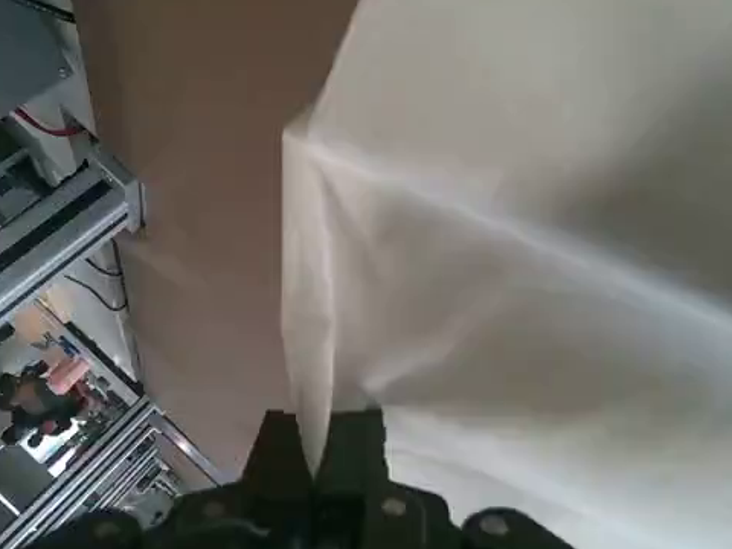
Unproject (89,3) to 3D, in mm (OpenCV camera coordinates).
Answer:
(-129, -126, 268)

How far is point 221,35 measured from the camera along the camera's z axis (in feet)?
0.713

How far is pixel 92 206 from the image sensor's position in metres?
0.416

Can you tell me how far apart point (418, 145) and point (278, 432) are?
8.1 centimetres

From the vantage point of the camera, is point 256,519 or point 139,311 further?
point 139,311

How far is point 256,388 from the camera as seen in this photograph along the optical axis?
1.918ft

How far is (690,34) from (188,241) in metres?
0.353

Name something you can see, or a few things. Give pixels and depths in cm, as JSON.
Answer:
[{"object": "cream tablecloth", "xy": [555, 250], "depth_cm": 15.1}]

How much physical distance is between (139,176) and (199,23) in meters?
0.188

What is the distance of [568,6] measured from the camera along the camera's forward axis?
0.389ft

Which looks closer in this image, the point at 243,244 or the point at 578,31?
the point at 578,31

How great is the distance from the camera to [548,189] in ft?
0.472

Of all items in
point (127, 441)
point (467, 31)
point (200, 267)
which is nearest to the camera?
point (467, 31)

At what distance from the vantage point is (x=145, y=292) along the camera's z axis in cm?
62.4

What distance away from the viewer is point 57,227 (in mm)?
406

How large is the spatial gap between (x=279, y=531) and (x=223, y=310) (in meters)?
0.373

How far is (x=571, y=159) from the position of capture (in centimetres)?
13.7

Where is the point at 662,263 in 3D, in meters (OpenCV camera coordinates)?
(0.070, -0.003, 0.139)
